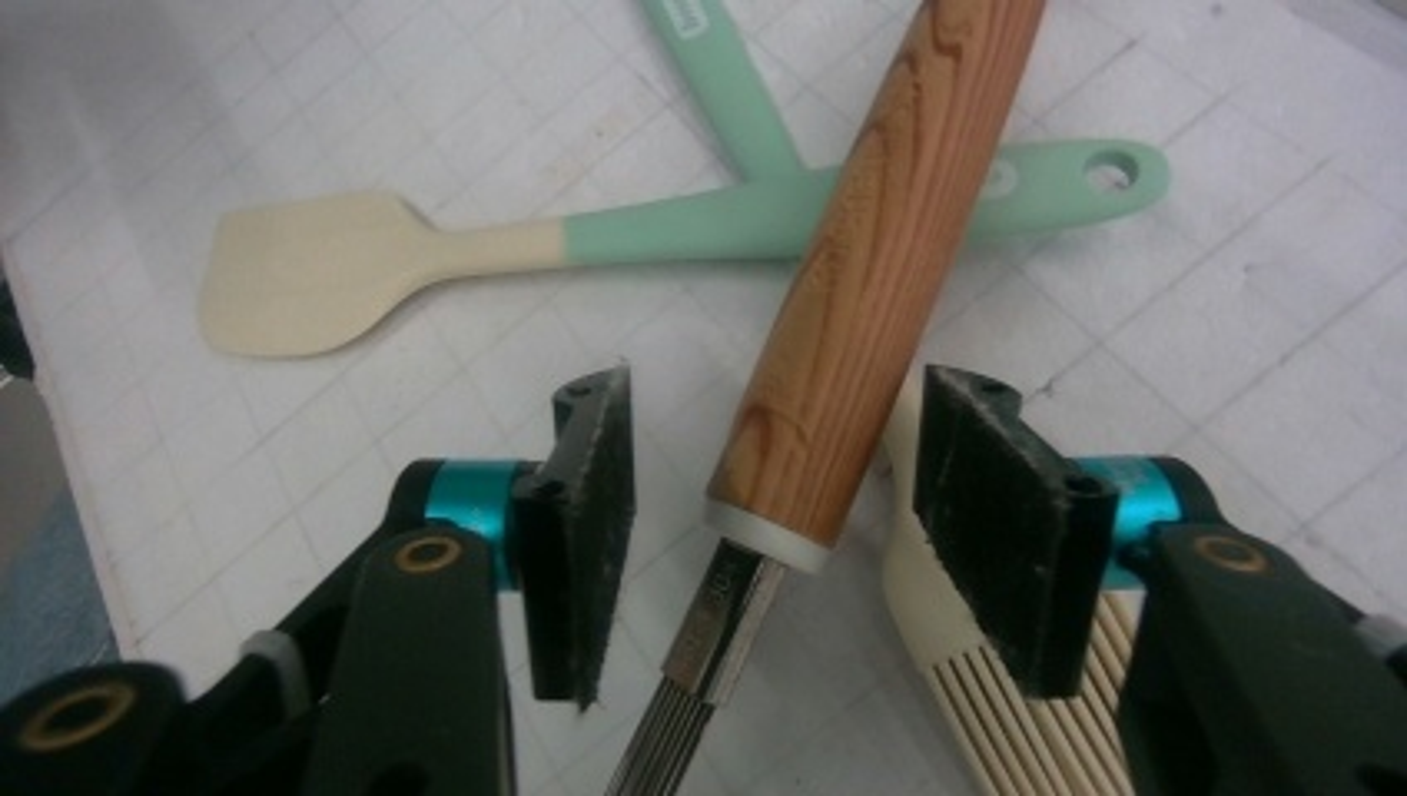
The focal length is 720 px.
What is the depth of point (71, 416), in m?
0.183
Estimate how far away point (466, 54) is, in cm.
18.1
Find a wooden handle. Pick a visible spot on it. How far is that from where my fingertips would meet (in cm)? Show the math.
Where the fingertips would meet: pixel (761, 438), depth ≈ 11.2 cm
Wooden handle: pixel (841, 343), depth ≈ 9.7 cm
Forward = object depth - fingertip depth = 9.7 - 11.2 = -1.5 cm
Right of the fingertips ≈ 1.0 cm
Down from the fingertips ≈ -1.4 cm
Straight-line distance = sqrt(forward^2 + right^2 + down^2) = sqrt((-1.5)^2 + 1.0^2 + (-1.4)^2) = 2.3 cm
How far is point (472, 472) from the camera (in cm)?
8.1
